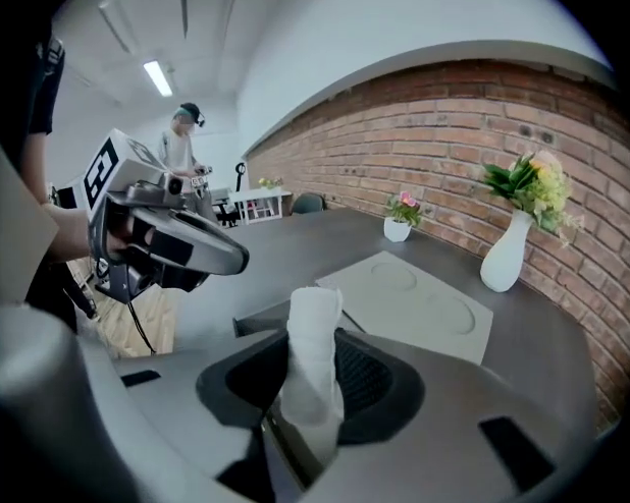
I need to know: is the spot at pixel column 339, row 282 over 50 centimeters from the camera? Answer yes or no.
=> No.
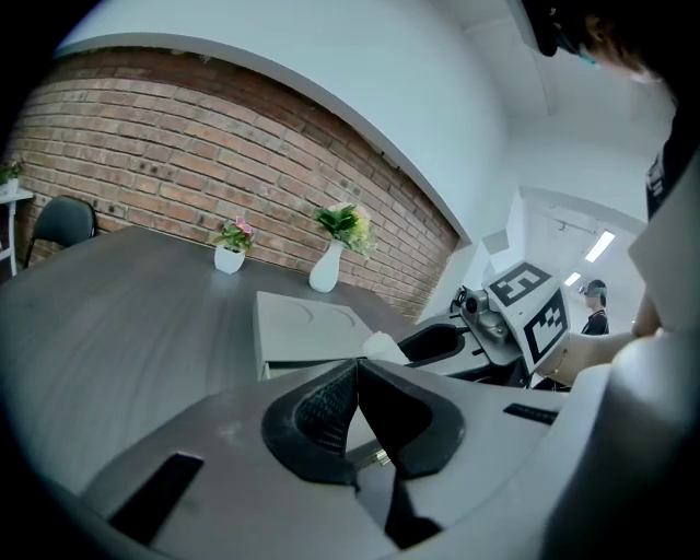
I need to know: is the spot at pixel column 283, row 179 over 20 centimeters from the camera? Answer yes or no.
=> Yes.
